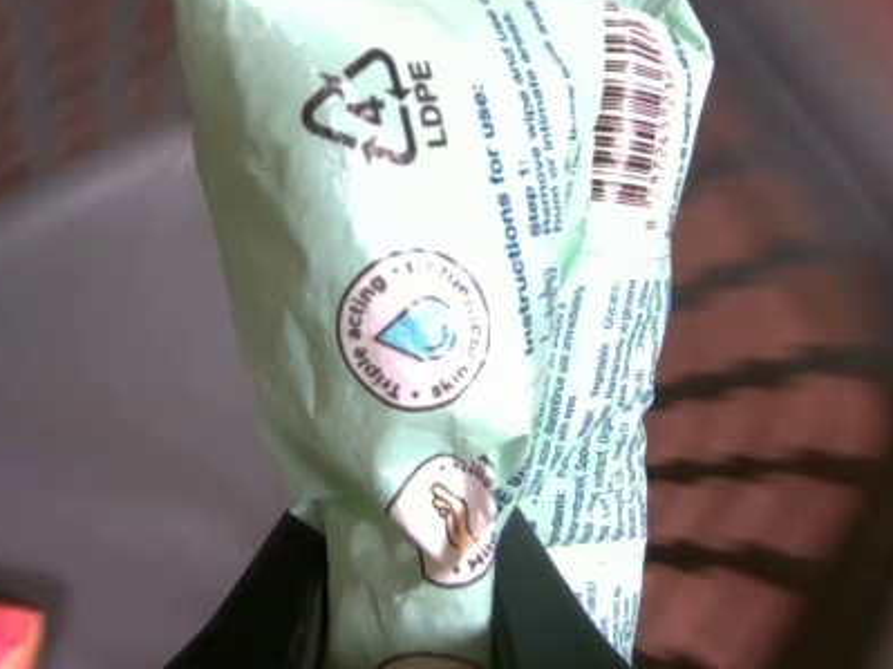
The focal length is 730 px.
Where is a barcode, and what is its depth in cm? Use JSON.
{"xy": [636, 99], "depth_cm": 10.0}
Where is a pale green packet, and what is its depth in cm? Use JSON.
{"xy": [448, 99], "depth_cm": 7.1}
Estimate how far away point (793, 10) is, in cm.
19.0
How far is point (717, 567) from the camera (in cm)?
18.9
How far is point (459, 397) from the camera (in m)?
0.069
